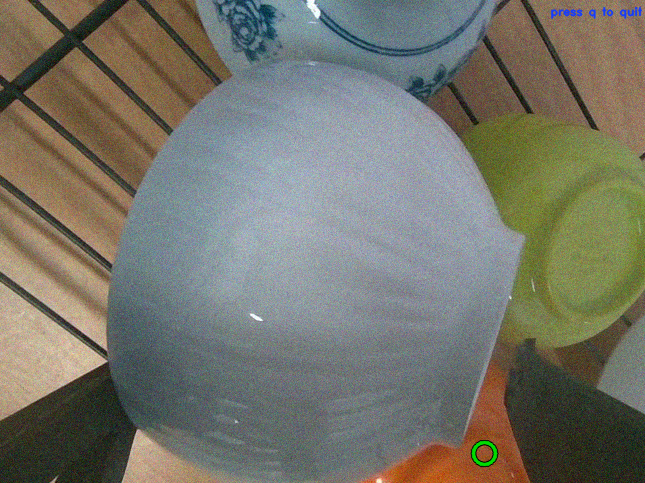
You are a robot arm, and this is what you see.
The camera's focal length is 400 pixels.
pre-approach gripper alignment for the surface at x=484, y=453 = Right by 5.7 cm; down by 5.7 cm.
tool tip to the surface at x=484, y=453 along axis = 2.1 cm.
